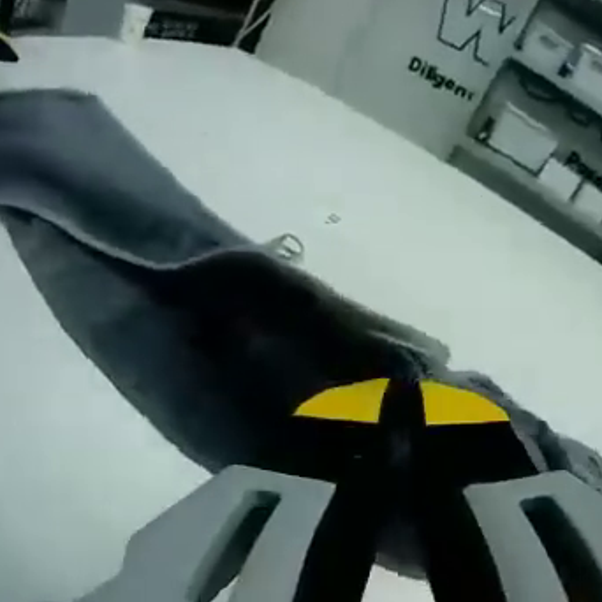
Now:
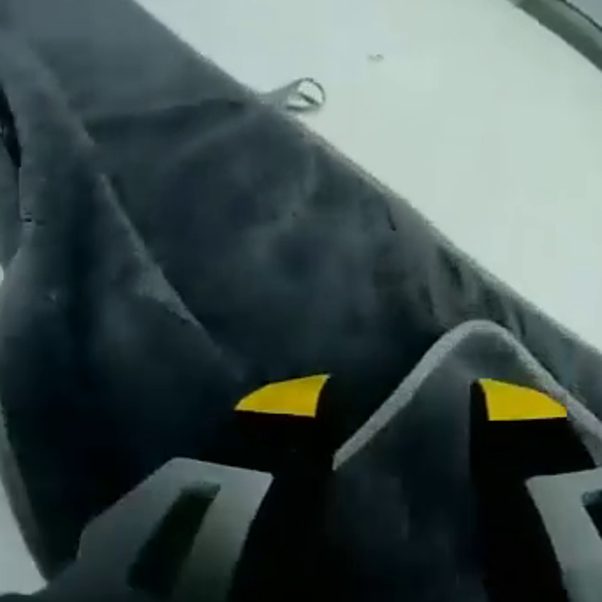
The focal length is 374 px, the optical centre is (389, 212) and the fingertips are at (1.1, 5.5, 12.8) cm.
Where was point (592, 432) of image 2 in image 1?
[533, 441]
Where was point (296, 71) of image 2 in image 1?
[278, 225]
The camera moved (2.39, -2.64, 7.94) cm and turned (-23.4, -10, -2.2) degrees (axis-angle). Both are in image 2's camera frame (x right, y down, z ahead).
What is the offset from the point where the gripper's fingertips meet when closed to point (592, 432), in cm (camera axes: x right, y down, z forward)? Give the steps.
Same point in image 1: (533, 441)
Lens distortion: too large to triangulate
Depth by eye ≈ 15.1 cm
Right of the camera ≈ 10.7 cm
Down from the camera ≈ 11.6 cm
Offset = (right, down, depth) − fingertips = (10.7, 11.6, 15.1) − (1.1, 5.5, 12.8) = (9.6, 6.1, 2.3) cm
Between the fingers? no
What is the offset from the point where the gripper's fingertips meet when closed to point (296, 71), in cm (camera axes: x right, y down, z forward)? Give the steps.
Same point in image 1: (278, 225)
Lens distortion: large, but it has little effect on this depth
Without the rotation = (278, 225) rotated by (23.4, 10, 2.2) degrees = (344, 64)
Disparity in x = 344 − 296 = 48 px
Pixels from centre = 344 − 389 = -45 px
Depth = (focal length × move right − pixels from centre × move ahead) / disparity = (374 × 2.39 − (-45) × 7.94) / 48 = (893.86 − (-357.3)) / 48 = 1251.16 / 48 = 26.1 cm
Right of the camera ≈ -7.0 cm
Down from the camera ≈ -10.6 cm
Offset = (right, down, depth) − fingertips = (-7.0, -10.6, 26.1) − (1.1, 5.5, 12.8) = (-8.1, -16.1, 13.3) cm
Between the fingers? no
